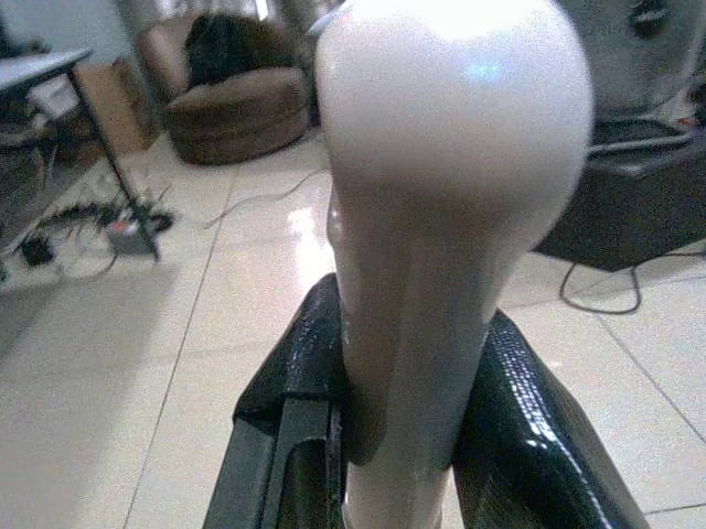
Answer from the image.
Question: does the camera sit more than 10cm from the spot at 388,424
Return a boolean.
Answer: False

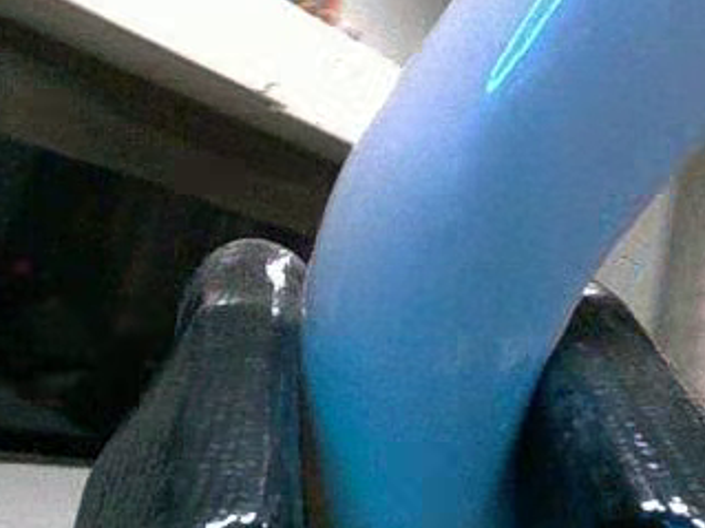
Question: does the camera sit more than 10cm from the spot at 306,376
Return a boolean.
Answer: False

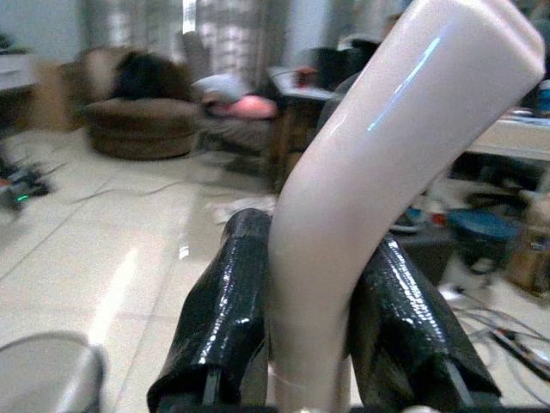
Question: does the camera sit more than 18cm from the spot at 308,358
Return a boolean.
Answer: False

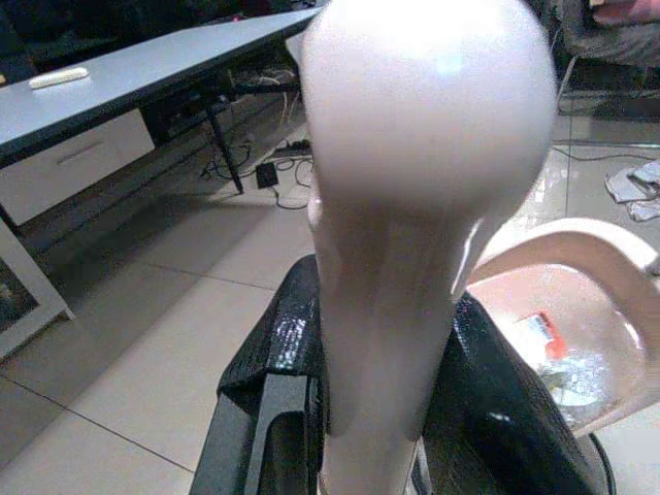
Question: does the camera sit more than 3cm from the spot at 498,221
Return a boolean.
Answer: True

